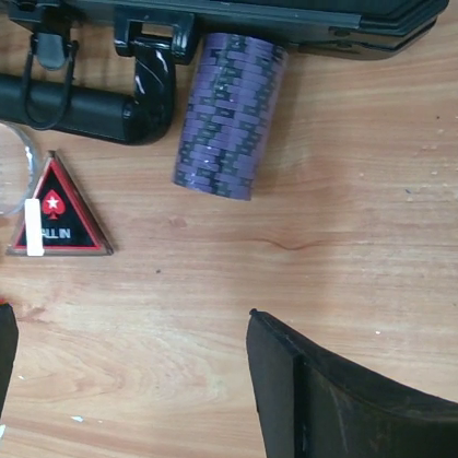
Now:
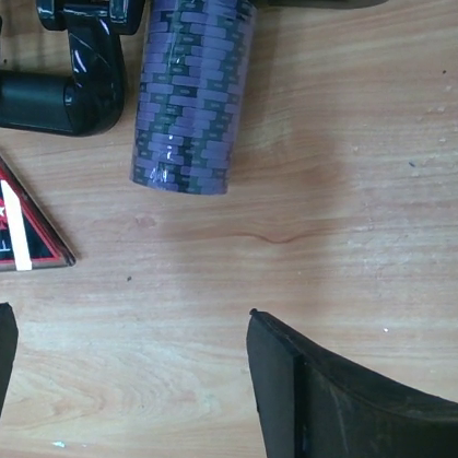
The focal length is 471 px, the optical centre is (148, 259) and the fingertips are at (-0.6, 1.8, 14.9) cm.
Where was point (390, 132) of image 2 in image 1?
[391, 163]
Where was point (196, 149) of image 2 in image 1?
[229, 160]
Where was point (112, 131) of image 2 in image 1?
[157, 144]
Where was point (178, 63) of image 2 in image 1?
[221, 90]
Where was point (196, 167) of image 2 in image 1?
[227, 175]
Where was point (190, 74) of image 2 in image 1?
[230, 99]
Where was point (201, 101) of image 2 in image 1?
[237, 121]
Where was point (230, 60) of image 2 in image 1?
[263, 92]
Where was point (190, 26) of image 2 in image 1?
[234, 62]
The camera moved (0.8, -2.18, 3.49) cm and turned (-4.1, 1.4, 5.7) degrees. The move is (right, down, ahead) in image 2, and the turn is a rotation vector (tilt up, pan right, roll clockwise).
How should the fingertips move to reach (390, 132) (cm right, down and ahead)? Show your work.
Match in image 1: (391, 163)
Lens distortion: small
Corrected for the turn = (391, 163) rotated by (4.1, -1.4, -5.7) degrees = (369, 105)
Disparity in y = 105 - 132 = -27 px
Pixels from centre = 105 - 259 = -154 px
Depth = (focal length * move down - pixels from centre * move ahead) / disparity = (471 * (-2.18) - (-154) * 3.49) / (-27) = (-1026.78 - (-537.46)) / (-27) = -489.32 / (-27) = 18.1 cm
Right of the camera = (x - centre x) * depth / focal length = (390 - 148) * 18.1 / 471 = 9.3 cm
Down from the camera = (y - centre y) * depth / focal length = (132 - 259) * 18.1 / 471 = -4.9 cm
From the fingertips = (right, down, depth) - fingertips = (9.3, -4.9, 18.1) - (-0.6, 1.8, 14.9) = (9.9, -6.7, 3.2) cm
Would the fingertips close on that exact spot? no
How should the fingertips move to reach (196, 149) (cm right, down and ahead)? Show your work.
Match in image 1: (229, 160)
Lens distortion: small
Corrected for the turn = (229, 160) rotated by (4.1, -1.4, -5.7) degrees = (207, 118)
Disparity in y = 118 - 149 = -31 px
Pixels from centre = 118 - 259 = -141 px
Depth = (focal length * move down - pixels from centre * move ahead) / disparity = (471 * (-2.18) - (-141) * 3.49) / (-31) = (-1026.78 - (-492.09)) / (-31) = -534.69 / (-31) = 17.2 cm
Right of the camera = (x - centre x) * depth / focal length = (196 - 148) * 17.2 / 471 = 1.8 cm
Down from the camera = (y - centre y) * depth / focal length = (149 - 259) * 17.2 / 471 = -4.0 cm
From the fingertips = (right, down, depth) - fingertips = (1.8, -4.0, 17.2) - (-0.6, 1.8, 14.9) = (2.4, -5.8, 2.3) cm
Would the fingertips close on that exact spot? no
